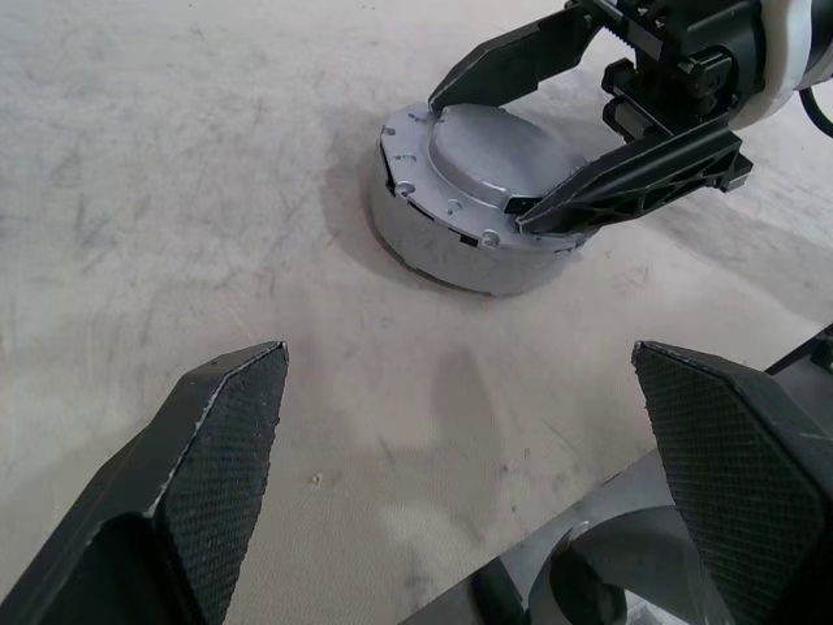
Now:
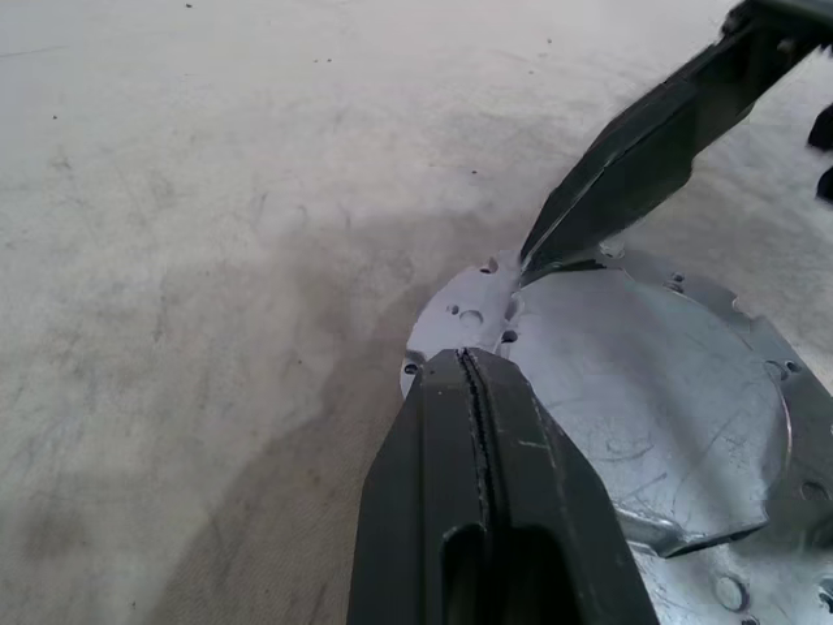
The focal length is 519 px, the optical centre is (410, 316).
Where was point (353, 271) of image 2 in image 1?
[373, 118]
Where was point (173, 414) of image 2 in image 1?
[264, 156]
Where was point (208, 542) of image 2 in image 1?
[281, 207]
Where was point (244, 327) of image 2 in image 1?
[305, 129]
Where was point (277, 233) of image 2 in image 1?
[329, 92]
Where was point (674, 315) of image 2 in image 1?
[547, 137]
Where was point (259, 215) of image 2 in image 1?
[318, 81]
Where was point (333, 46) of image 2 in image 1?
[376, 1]
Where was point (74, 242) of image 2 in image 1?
[207, 71]
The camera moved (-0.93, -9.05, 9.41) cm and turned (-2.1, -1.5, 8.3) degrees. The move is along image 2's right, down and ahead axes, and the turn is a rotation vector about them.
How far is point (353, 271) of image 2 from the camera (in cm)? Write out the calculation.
Same point in image 1: (373, 118)
Lens distortion: small
Without the rotation = (373, 118) rotated by (2.1, 1.5, -8.3) degrees = (356, 103)
Parallax in y = 103 − 271 = -168 px
Pixels from centre = 103 − 316 = -213 px
Depth = (focal length × move down − pixels from centre × move ahead) / parallax = (519 × (-9.05) − (-213) × 9.41) / (-168) = (-4696.95 − (-2004.33)) / (-168) = -2692.62 / (-168) = 16.0 cm
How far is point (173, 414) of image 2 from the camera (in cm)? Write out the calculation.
Same point in image 1: (264, 156)
Lens distortion: small
Without the rotation = (264, 156) rotated by (2.1, 1.5, -8.3) degrees = (254, 158)
Parallax in y = 158 − 414 = -256 px
Pixels from centre = 158 − 316 = -158 px
Depth = (focal length × move down − pixels from centre × move ahead) / parallax = (519 × (-9.05) − (-158) × 9.41) / (-256) = (-4696.95 − (-1486.78)) / (-256) = -3210.17 / (-256) = 12.5 cm
